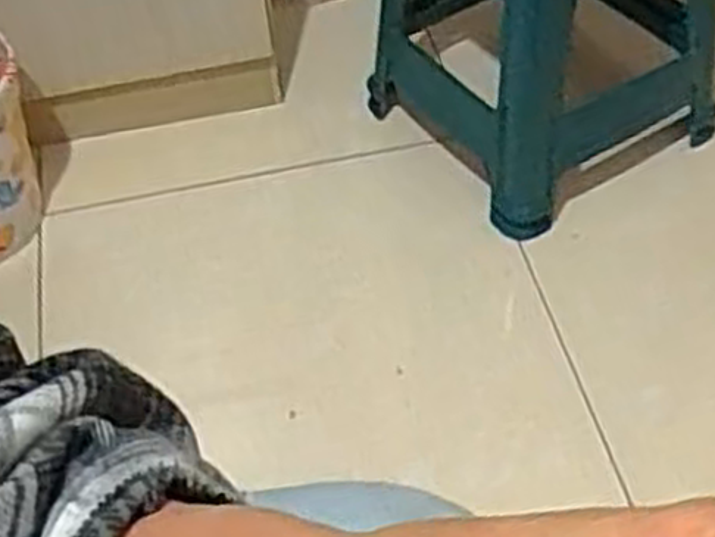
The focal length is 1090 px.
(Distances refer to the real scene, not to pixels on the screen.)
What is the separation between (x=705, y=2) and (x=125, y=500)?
122.5cm

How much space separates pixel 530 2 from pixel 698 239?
37.5 cm

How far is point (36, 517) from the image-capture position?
1.009 ft

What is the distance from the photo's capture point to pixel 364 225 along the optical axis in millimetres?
1482

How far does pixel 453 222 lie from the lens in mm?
1447

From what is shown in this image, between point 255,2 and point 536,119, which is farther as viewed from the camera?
point 255,2

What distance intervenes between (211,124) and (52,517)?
4.379 ft

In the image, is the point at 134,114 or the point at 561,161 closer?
the point at 561,161

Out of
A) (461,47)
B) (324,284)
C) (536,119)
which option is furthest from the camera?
(461,47)

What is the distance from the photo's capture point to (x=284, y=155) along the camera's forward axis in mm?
1548

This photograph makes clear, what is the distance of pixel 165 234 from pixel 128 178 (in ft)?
0.333

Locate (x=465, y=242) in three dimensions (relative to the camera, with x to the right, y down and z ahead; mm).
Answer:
(140, -35, 1430)

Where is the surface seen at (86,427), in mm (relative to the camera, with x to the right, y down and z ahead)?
(-84, 49, 341)

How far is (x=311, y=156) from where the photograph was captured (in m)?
1.549

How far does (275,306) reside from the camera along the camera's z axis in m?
1.476

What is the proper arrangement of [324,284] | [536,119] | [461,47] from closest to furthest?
[536,119] → [324,284] → [461,47]

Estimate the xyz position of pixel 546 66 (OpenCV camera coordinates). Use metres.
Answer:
(0.223, -0.238, 1.285)

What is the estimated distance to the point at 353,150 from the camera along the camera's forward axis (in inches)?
61.15

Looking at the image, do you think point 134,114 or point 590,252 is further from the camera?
point 134,114

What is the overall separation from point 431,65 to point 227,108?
323mm

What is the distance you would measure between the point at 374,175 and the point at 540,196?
0.252 meters

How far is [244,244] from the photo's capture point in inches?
59.40

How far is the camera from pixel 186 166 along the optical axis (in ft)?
5.071
